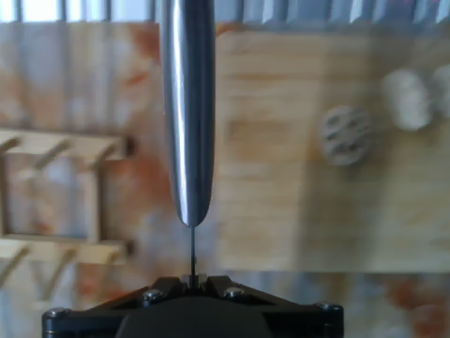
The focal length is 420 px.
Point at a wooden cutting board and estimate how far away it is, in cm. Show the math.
Location: (396, 214)
Endpoints: (356, 271), (359, 37)
Span in the image = √((359 - 356)² + (271 - 37)²) = 234 px
Physical span ≈ 23.0 cm
Distance from the camera = focal length · physical span / span in the image = 420 · 23.0 / 234 = 41.3 cm
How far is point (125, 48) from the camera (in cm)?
39.0
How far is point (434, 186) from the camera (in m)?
0.412
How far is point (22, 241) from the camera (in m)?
0.426
